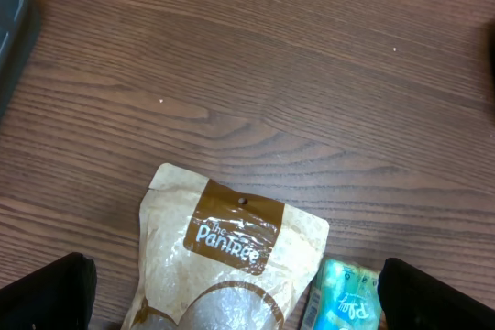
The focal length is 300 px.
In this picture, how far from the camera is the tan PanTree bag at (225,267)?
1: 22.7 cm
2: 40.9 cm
1
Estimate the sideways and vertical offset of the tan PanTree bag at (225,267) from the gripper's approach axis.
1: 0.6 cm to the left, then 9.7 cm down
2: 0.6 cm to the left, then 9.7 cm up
1
